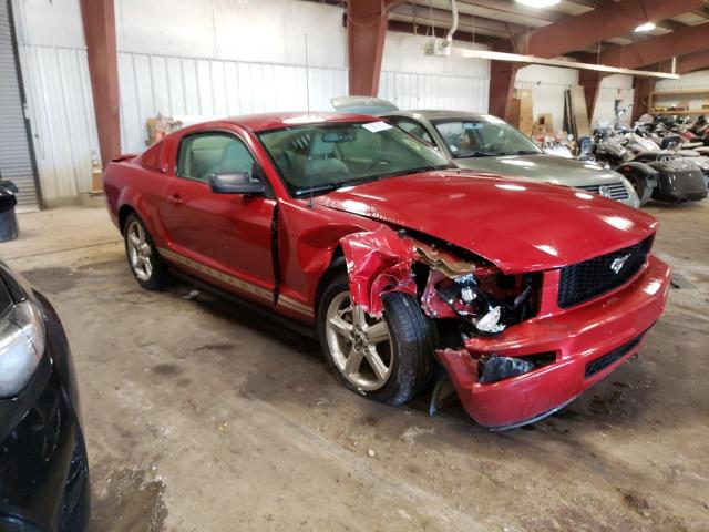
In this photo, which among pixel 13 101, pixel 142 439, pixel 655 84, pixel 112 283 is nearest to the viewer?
pixel 142 439

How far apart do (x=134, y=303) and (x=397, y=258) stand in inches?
101

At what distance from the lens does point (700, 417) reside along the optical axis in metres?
2.30

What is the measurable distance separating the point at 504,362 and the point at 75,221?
22.4 ft

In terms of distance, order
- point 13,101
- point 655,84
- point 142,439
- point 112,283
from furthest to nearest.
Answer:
point 655,84, point 13,101, point 112,283, point 142,439

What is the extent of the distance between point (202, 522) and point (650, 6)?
12984 millimetres

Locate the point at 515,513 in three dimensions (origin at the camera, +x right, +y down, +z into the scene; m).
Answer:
(0.54, 0.82, 1.78)

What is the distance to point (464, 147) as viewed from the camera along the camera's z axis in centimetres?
533

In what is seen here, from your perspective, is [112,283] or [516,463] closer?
[516,463]

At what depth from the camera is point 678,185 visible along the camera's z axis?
710cm

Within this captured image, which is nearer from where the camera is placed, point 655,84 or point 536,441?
point 536,441

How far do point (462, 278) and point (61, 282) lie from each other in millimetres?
3747

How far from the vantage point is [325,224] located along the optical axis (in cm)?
241

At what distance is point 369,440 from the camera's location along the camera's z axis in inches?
86.1

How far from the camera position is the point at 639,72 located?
13.9 meters

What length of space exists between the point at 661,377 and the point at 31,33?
28.2 ft

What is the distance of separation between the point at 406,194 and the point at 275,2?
862cm

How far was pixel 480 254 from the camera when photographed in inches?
76.3

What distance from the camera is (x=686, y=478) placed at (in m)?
1.93

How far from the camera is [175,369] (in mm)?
2867

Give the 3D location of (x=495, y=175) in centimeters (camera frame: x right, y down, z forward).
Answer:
(78, -50, 296)

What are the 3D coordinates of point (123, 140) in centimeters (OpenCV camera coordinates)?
(-366, -199, 848)
